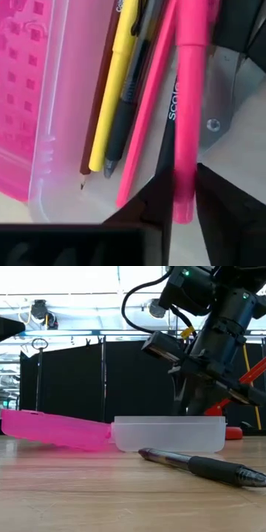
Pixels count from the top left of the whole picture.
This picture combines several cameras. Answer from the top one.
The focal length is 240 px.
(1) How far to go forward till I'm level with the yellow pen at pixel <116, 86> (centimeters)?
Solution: 3.5 centimeters
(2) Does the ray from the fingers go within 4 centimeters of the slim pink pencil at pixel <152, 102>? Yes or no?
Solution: Yes
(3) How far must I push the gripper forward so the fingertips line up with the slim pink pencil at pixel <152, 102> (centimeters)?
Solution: 2.9 centimeters
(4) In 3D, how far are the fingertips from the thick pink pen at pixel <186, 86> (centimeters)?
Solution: 4.0 centimeters
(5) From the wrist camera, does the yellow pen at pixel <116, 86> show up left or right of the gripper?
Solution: Left
